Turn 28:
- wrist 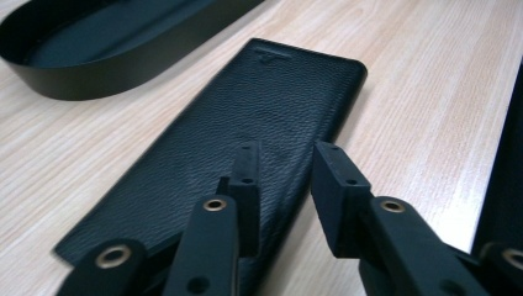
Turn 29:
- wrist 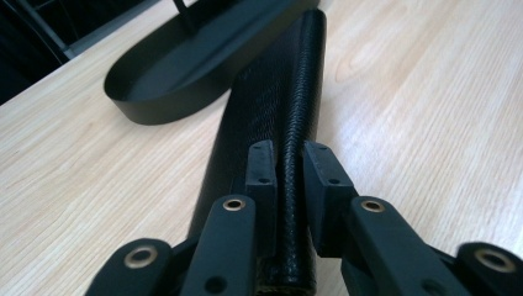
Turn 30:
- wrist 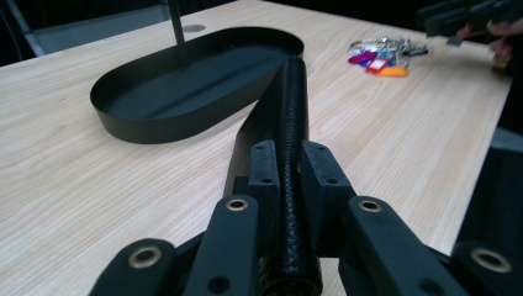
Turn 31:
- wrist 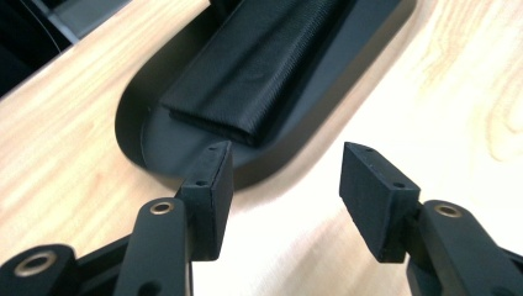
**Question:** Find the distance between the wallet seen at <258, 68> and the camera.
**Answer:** 19.8 centimetres

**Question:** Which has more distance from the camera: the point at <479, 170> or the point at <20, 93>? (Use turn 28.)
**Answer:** the point at <20, 93>

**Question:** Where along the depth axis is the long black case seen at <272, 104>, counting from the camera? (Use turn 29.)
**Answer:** 16.7 centimetres

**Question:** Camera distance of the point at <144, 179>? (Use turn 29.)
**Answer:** 21.7 centimetres

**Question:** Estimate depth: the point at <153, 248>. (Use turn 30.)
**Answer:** 6.0 centimetres

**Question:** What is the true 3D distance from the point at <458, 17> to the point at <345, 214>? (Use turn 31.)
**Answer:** 17.9 centimetres

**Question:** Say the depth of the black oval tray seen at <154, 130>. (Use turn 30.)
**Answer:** 25.8 centimetres

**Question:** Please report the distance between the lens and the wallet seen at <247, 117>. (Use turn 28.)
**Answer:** 16.5 centimetres

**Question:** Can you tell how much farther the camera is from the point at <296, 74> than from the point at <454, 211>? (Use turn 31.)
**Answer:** 13.0 centimetres

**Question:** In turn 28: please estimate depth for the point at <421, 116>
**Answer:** 17.7 centimetres

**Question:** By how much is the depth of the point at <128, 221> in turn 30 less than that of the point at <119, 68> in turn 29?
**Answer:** 10.6 centimetres

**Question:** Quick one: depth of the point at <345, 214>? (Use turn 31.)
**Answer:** 14.8 centimetres

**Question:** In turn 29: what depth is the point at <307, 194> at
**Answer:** 9.3 centimetres

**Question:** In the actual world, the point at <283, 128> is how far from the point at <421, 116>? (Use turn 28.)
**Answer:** 9.6 centimetres

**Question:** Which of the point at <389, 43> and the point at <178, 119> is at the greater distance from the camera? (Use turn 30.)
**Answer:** the point at <389, 43>

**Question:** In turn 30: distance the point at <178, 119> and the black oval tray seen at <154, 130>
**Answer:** 2.4 centimetres

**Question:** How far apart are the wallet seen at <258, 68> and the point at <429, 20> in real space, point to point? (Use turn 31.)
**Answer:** 14.1 centimetres

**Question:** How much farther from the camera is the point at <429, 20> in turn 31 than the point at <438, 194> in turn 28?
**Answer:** 6.5 centimetres

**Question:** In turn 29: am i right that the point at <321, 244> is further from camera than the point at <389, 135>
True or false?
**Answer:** false

